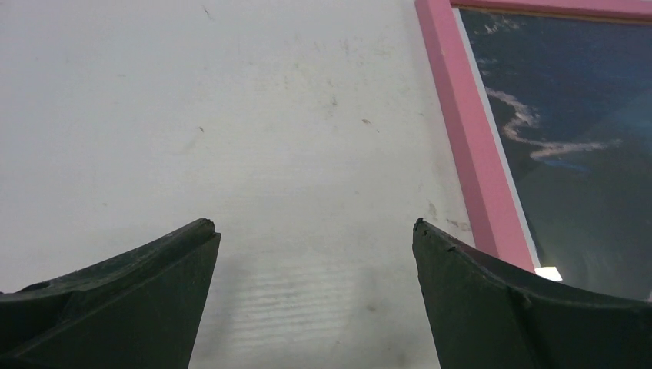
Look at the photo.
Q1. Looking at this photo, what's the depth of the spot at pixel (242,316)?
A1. It's about 17.9 cm away.

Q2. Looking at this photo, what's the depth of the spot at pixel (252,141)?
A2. It's about 22.6 cm away.

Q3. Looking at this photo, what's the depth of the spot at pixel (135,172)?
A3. It's about 20.6 cm away.

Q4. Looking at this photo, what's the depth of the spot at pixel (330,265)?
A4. It's about 19.6 cm away.

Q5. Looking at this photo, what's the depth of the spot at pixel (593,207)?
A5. It's about 23.1 cm away.

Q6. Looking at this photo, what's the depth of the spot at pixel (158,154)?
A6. It's about 21.4 cm away.

